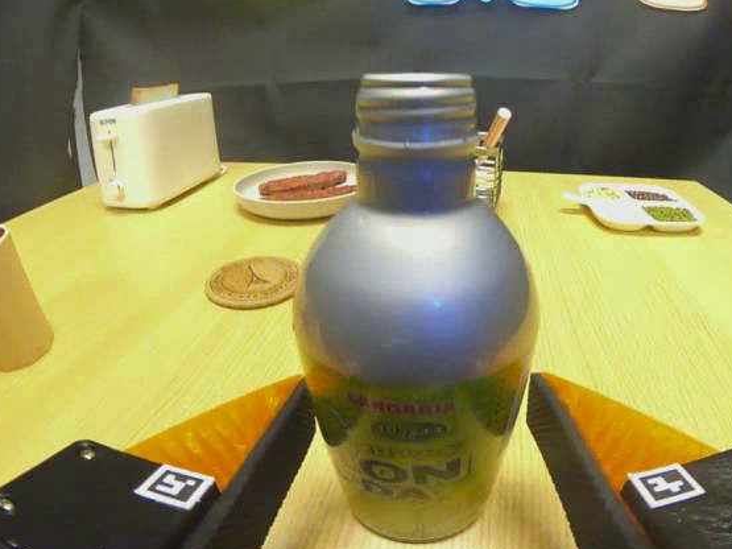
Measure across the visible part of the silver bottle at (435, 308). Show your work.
Physical size ≈ 5.6 cm
Opposite edges: (296, 308), (537, 308)
Apparent size = 537 - 296 = 241 px
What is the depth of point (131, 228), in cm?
46.6
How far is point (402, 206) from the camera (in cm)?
9.2
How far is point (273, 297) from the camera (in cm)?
31.4
